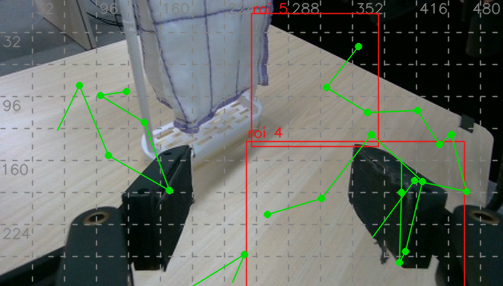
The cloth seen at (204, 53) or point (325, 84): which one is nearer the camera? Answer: the cloth seen at (204, 53)
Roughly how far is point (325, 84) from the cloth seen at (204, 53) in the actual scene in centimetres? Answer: 31.7 cm
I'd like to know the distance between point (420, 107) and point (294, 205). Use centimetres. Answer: 34.1 cm
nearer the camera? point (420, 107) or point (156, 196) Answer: point (156, 196)
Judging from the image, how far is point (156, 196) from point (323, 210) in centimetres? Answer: 25.1 cm
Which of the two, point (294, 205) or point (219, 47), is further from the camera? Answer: point (294, 205)
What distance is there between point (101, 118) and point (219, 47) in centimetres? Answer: 20.5 cm
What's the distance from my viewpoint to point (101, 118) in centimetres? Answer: 32.7 cm
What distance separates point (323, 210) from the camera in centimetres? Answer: 28.8 cm
